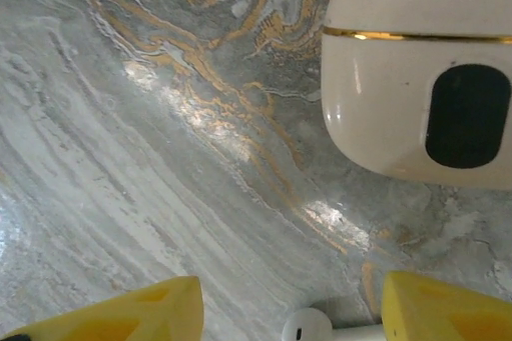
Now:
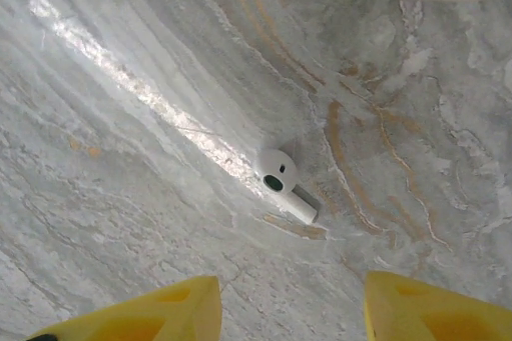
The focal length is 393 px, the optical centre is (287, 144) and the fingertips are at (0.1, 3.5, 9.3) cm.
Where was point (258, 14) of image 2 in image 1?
[275, 177]
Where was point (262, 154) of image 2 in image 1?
[293, 309]
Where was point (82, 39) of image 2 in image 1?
[114, 197]
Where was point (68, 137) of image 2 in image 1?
[109, 279]
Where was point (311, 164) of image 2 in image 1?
[347, 322]
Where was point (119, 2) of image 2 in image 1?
[142, 165]
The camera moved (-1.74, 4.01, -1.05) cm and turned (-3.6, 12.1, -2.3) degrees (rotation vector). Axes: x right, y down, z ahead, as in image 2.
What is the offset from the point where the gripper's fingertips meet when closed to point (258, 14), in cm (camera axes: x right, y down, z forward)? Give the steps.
In image 1: (275, 177)
Lens distortion: small
With the camera's turn undone = (275, 177) rotated by (3.6, -12.1, 2.3) degrees = (189, 151)
Parallax in y = 151 - 14 = 137 px
Pixels from centre = 151 - 144 = 7 px
Depth = (focal length * move down - pixels from centre * move ahead) / parallax = (393 * 4.01 - 7 * (-1.05)) / 137 = (1575.93 - (-7.35)) / 137 = 1583.28 / 137 = 11.6 cm
Right of the camera = (x - centre x) * depth / focal length = (258 - 287) * 11.6 / 393 = -0.9 cm
Down from the camera = (y - centre y) * depth / focal length = (14 - 144) * 11.6 / 393 = -3.8 cm
From the fingertips = (right, down, depth) - fingertips = (-0.9, -3.8, 11.6) - (0.1, 3.5, 9.3) = (-1.0, -7.3, 2.3) cm
If I closed now, would that point be between the fingertips? no
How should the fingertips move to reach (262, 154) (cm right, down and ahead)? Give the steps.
In image 1: (293, 309)
Lens distortion: small
With the camera's turn undone = (293, 309) rotated by (3.6, -12.1, 2.3) degrees = (204, 282)
Parallax in y = 282 - 154 = 128 px
Pixels from centre = 282 - 144 = 138 px
Depth = (focal length * move down - pixels from centre * move ahead) / parallax = (393 * 4.01 - 138 * (-1.05)) / 128 = (1575.93 - (-144.9)) / 128 = 1720.83 / 128 = 13.4 cm
Right of the camera = (x - centre x) * depth / focal length = (262 - 287) * 13.4 / 393 = -0.9 cm
Down from the camera = (y - centre y) * depth / focal length = (154 - 144) * 13.4 / 393 = 0.3 cm
From the fingertips = (right, down, depth) - fingertips = (-0.9, 0.3, 13.4) - (0.1, 3.5, 9.3) = (-1.0, -3.2, 4.1) cm
If I closed now, would that point be between the fingertips? no
